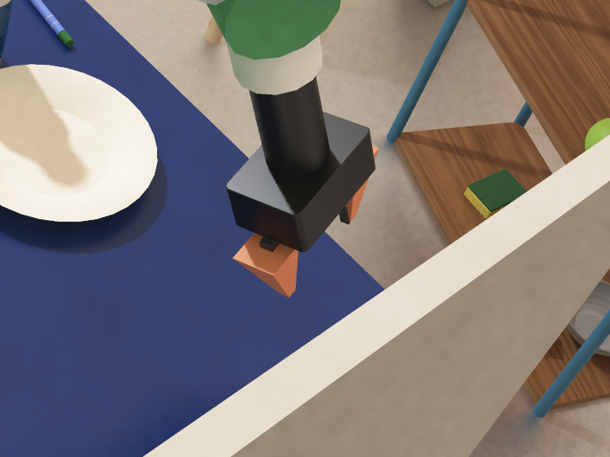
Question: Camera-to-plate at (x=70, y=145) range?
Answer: 108.0 centimetres

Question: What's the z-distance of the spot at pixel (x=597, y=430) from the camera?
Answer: 202.0 centimetres

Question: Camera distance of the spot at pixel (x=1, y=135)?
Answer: 106.6 centimetres

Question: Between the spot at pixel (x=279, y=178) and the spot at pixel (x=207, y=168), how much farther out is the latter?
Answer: 25.0 centimetres

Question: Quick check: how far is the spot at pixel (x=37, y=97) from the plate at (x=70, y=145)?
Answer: 5.0 centimetres

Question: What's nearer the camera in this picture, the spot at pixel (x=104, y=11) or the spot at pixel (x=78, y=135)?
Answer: the spot at pixel (x=78, y=135)

